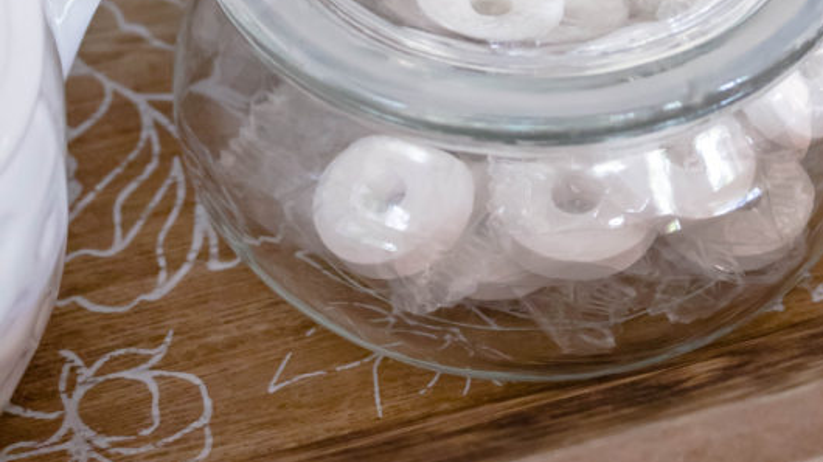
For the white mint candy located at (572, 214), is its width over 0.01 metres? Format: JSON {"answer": true}
